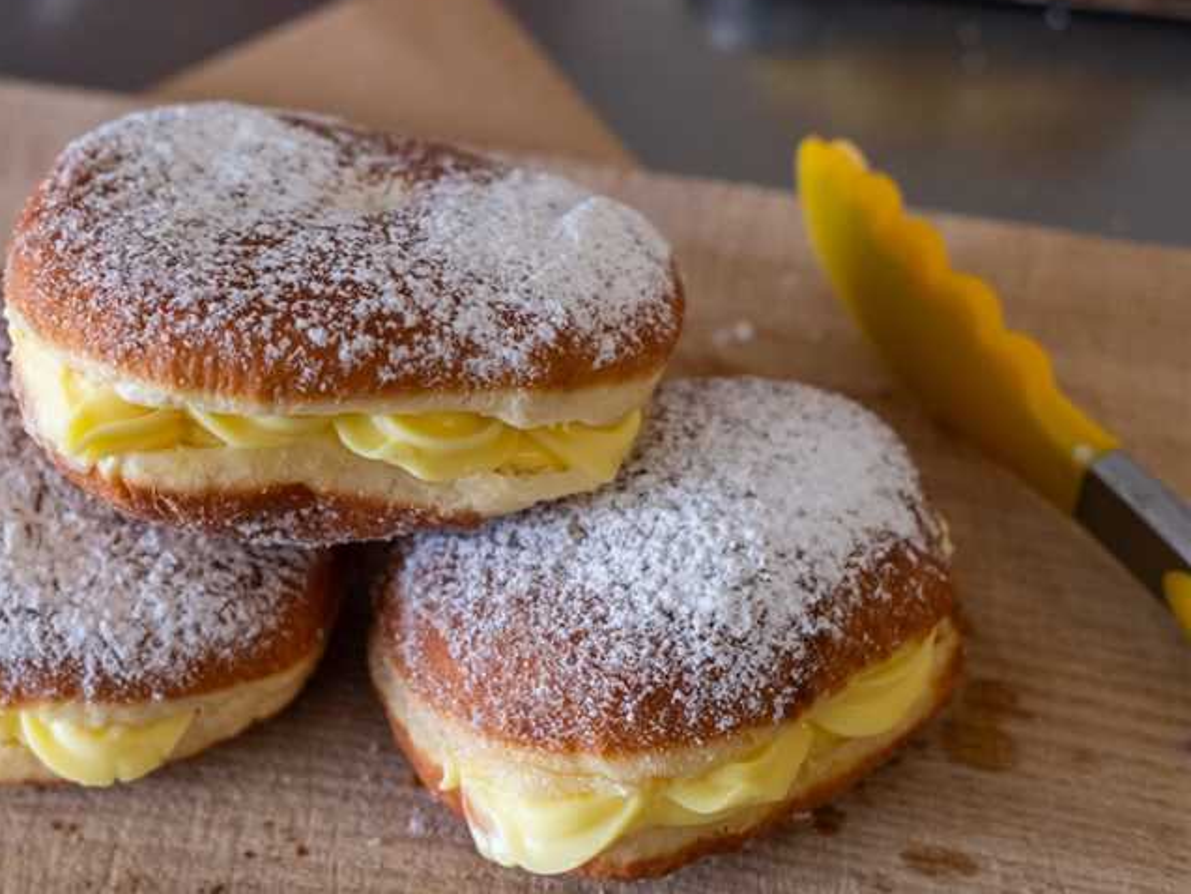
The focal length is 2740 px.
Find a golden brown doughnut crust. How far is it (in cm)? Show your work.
Position in the image: (309, 296)
Opposite edges: (12, 245), (679, 324)
Apparent size = √((679 − 12)² + (324 − 245)²) = 672 px
Real size ≈ 11.5 cm
Distance = focal length × real size ÷ apparent size = 2740 × 11.5 ÷ 672 = 46.9 cm
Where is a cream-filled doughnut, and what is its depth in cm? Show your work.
Position in the image: (326, 328)
Opposite edges: (6, 294), (668, 350)
Apparent size = √((668 − 6)² + (350 − 294)²) = 664 px
Real size ≈ 11.5 cm
Distance = focal length × real size ÷ apparent size = 2740 × 11.5 ÷ 664 = 47.5 cm
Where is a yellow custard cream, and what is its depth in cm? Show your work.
Position in the image: (363, 436)
Opposite edges: (32, 403), (621, 459)
Apparent size = √((621 − 32)² + (459 − 403)²) = 592 px
Real size ≈ 10.2 cm
Distance = focal length × real size ÷ apparent size = 2740 × 10.2 ÷ 592 = 47.2 cm
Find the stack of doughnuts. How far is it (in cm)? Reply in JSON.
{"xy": [343, 412], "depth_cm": 46.2}
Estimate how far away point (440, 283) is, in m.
0.470
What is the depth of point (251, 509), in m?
0.476
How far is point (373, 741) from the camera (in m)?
0.509
